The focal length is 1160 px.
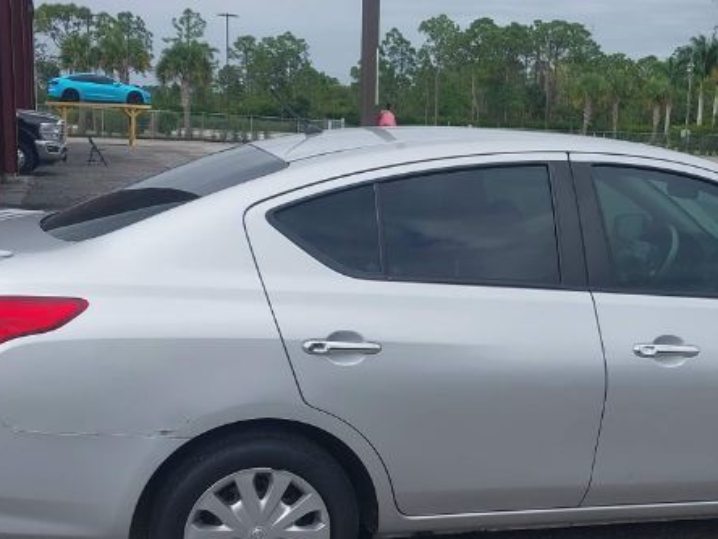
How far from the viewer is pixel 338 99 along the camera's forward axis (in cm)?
6099

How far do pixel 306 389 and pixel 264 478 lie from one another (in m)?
0.34

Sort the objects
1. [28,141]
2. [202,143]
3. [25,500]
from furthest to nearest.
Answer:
[202,143] → [28,141] → [25,500]

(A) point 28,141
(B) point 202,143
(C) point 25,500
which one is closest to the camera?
(C) point 25,500

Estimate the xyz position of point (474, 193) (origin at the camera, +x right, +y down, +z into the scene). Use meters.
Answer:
(0.42, -0.27, 4.16)

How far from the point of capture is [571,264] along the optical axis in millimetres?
4113

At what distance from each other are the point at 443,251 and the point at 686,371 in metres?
0.97

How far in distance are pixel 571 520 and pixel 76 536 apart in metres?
1.73

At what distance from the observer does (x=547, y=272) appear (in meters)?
4.09

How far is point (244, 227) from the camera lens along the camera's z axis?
12.9ft

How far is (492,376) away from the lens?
12.9ft

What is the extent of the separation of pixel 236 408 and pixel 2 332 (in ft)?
2.46

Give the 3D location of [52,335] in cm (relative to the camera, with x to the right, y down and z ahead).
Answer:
(-94, 21, 369)

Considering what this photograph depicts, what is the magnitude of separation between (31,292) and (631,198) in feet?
6.99

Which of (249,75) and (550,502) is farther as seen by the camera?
(249,75)

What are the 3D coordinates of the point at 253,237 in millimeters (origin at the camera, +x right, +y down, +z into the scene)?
(-349, -106, 3926)

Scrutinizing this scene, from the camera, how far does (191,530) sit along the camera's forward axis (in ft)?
12.5

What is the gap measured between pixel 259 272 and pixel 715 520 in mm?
2500

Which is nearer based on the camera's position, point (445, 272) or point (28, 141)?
point (445, 272)

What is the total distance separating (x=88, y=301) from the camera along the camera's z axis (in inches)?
147

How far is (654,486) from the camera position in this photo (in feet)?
13.7

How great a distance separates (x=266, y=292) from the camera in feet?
12.6
